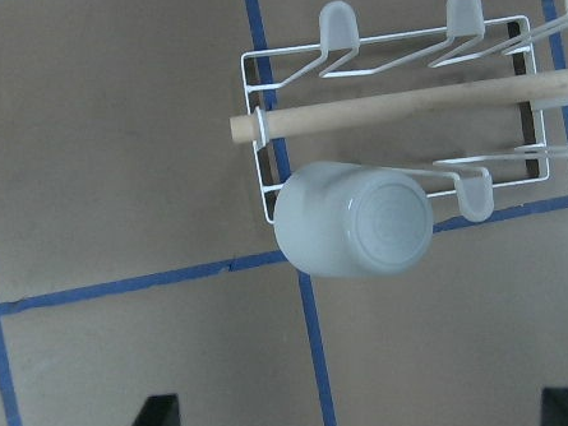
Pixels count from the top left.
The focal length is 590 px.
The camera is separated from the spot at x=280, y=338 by 19 in.
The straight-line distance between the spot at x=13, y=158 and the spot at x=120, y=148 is 3 in.
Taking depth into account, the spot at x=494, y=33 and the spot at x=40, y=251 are 16 in apart.
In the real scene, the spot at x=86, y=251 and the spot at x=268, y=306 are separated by 6 in, point to point.
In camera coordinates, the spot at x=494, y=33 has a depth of 18 in.
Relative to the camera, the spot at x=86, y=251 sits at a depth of 18 in.
